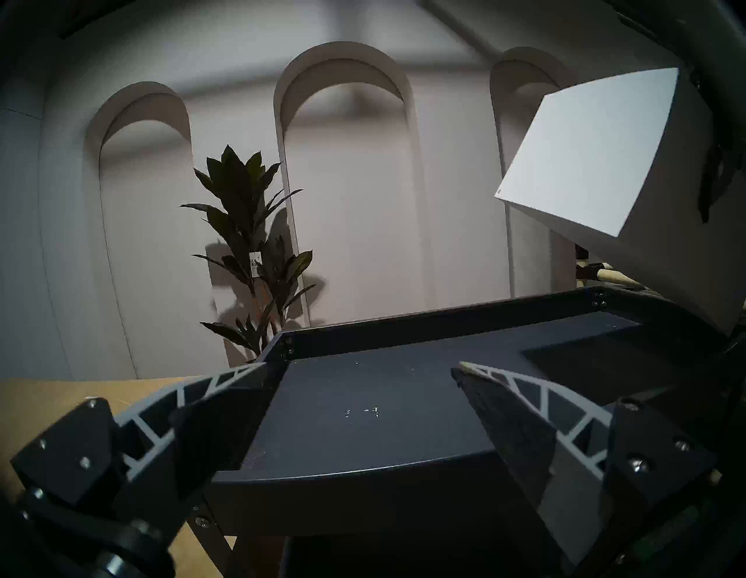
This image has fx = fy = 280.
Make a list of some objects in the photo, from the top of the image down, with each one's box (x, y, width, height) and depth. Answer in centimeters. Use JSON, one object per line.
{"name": "green potted plant", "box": [181, 146, 134, 210], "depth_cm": 154.4}
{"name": "beige wooden stick", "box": [597, 269, 47, 19], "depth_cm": 59.3}

